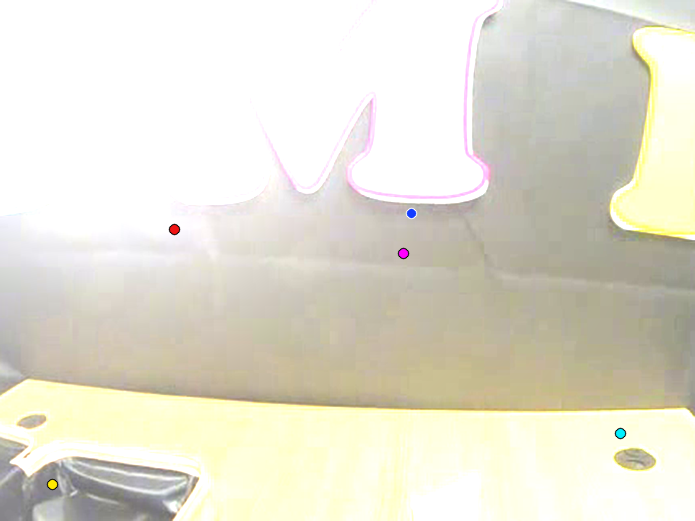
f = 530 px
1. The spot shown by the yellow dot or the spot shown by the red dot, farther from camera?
spot shown by the red dot
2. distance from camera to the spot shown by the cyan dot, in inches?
22.9
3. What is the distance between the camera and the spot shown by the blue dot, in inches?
22.8
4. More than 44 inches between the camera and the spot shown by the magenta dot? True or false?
false
